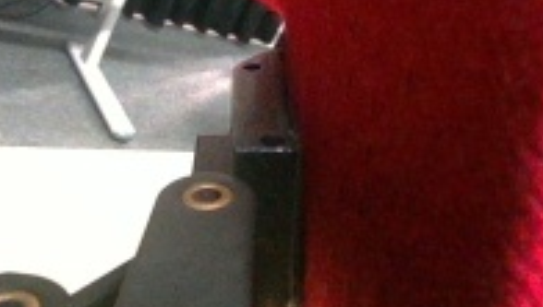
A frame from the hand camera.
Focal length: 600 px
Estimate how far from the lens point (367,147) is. Estimated at 6.8 centimetres.
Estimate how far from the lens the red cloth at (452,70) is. Estimated at 5.4 centimetres.
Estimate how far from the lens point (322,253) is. Estimated at 8.3 centimetres.
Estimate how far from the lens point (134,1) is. Estimated at 221.7 centimetres.
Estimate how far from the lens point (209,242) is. Estimated at 6.9 centimetres.
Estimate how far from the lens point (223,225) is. Estimated at 7.2 centimetres.
